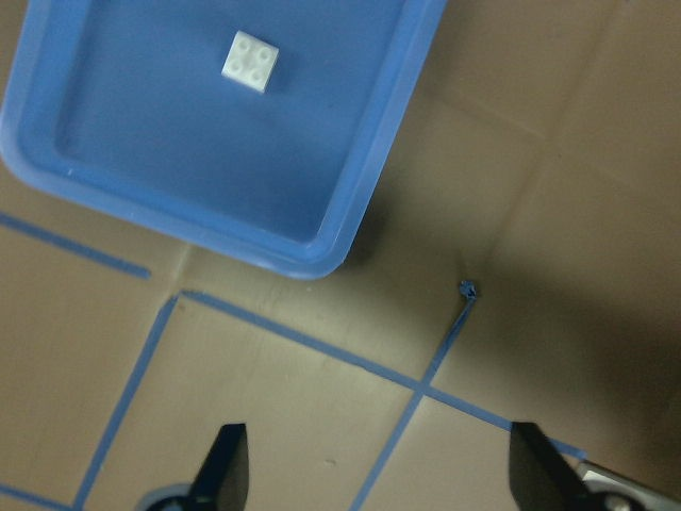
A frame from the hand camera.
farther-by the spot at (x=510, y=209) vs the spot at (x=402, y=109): 2.9 inches
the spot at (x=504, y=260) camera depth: 18.0 inches
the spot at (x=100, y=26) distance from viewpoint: 14.6 inches
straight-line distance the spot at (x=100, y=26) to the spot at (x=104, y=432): 14.0 inches
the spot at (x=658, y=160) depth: 17.6 inches
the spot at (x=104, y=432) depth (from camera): 18.2 inches
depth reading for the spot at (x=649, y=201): 18.0 inches
